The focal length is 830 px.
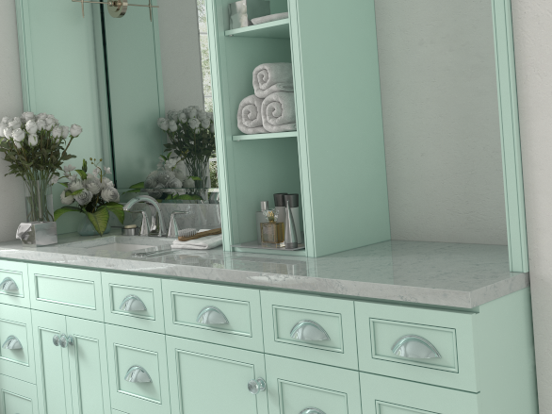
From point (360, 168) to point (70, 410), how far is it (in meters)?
1.70

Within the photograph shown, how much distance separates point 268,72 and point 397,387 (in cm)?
129

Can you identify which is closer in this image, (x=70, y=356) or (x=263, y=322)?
(x=263, y=322)

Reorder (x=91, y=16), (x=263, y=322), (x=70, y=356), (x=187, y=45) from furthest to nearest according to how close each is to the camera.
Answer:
1. (x=91, y=16)
2. (x=187, y=45)
3. (x=70, y=356)
4. (x=263, y=322)

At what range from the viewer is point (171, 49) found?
4121 mm

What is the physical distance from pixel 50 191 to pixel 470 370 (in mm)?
2563

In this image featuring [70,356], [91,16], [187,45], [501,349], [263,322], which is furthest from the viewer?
[91,16]

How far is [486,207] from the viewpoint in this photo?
117 inches

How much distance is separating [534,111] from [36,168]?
258cm

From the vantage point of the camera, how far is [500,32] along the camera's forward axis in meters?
2.37

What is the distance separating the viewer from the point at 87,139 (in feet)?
14.9

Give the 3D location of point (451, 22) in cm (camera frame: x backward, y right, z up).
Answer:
(-298, 64, 67)

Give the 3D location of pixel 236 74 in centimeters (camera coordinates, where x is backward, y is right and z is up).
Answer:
(-331, -16, 53)

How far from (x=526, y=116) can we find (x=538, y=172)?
0.53 ft

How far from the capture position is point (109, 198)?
168 inches

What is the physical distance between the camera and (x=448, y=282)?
7.74 ft

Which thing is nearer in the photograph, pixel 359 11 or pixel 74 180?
pixel 359 11

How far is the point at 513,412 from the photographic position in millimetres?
2381

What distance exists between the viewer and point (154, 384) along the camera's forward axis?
3.29 meters

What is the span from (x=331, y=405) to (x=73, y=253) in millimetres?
1504

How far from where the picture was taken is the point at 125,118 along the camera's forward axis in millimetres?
4459

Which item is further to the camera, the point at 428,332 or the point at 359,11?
the point at 359,11

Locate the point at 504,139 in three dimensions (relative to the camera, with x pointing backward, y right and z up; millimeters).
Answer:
(-2402, 664, 197)
